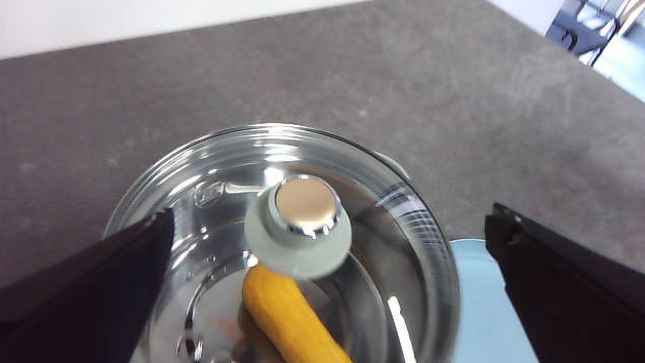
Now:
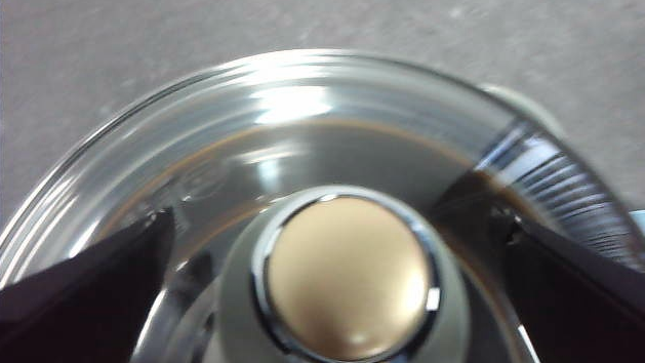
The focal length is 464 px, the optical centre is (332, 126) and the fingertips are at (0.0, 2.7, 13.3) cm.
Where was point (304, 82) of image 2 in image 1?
[281, 142]
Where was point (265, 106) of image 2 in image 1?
[260, 151]
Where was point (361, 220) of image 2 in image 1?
[313, 187]
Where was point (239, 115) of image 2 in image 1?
[247, 154]
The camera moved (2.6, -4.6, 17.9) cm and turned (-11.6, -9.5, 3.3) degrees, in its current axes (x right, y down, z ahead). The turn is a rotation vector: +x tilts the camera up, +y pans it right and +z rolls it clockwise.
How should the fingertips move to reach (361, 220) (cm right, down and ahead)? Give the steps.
Same point in image 1: (313, 187)
Lens distortion: small
Corrected for the turn = (313, 187) rotated by (11.6, 9.5, -3.3) degrees = (391, 91)
Shift in y = 91 - 220 = -129 px
Pixels from centre = 91 - 126 = -35 px
Depth = (focal length * move down - pixels from centre * move ahead) / shift = (464 * (-4.6) - (-35) * 17.9) / (-129) = (-2134.4 - (-626.5)) / (-129) = -1507.9 / (-129) = 11.7 cm
Right of the camera = (x - centre x) * depth / focal length = (361 - 332) * 11.7 / 464 = 0.7 cm
Down from the camera = (y - centre y) * depth / focal length = (220 - 126) * 11.7 / 464 = 2.4 cm
From the fingertips = (right, down, depth) - fingertips = (0.7, 2.4, 11.7) - (0.0, 2.7, 13.3) = (0.7, -0.3, -1.6) cm
Between the fingers? yes
